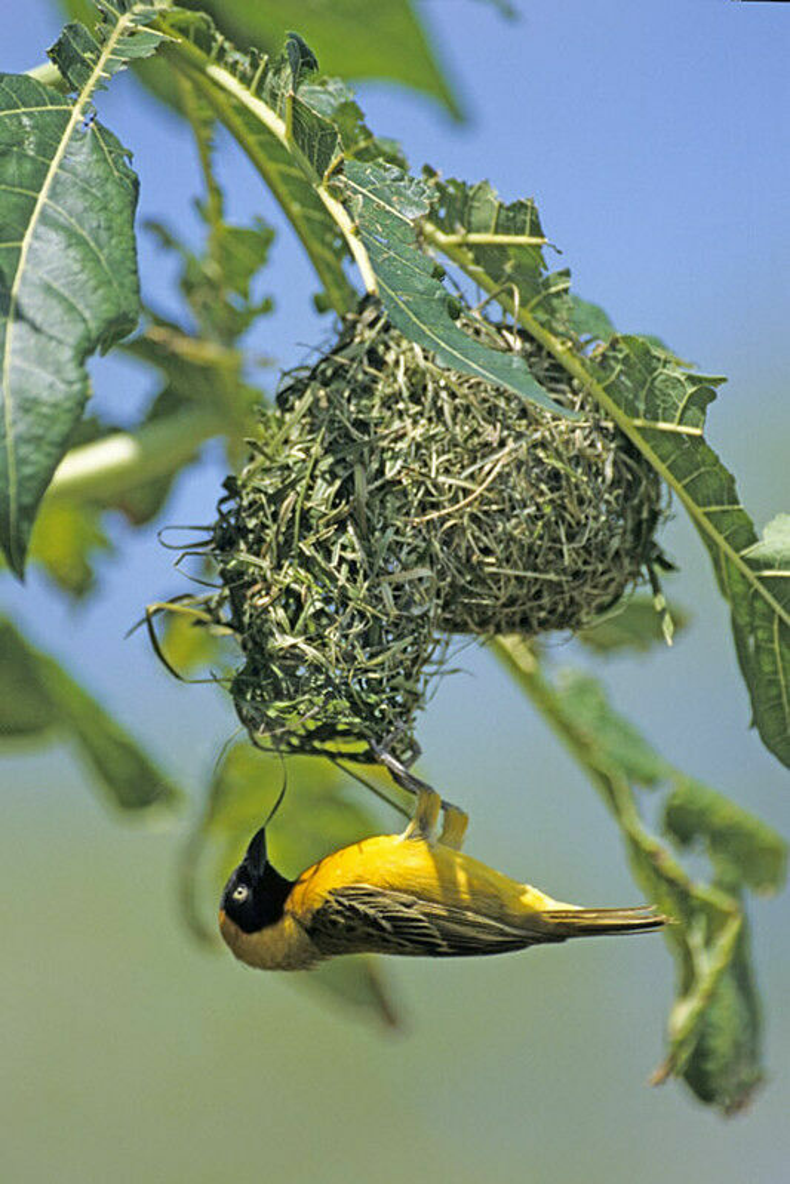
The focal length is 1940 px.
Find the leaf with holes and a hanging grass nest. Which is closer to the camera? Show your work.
Leaf with holes: at (418, 282), depth ≈ 45.1 cm
Hanging grass nest: at (412, 532), depth ≈ 51.8 cm
Compare the depths: 45.1 < 51.8
Closer: leaf with holes
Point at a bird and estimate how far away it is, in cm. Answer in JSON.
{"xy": [397, 903], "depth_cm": 50.0}
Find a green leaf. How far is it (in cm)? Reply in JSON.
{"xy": [654, 431], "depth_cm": 52.8}
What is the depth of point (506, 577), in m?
0.53
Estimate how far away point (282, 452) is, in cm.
53.5
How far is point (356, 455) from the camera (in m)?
0.52
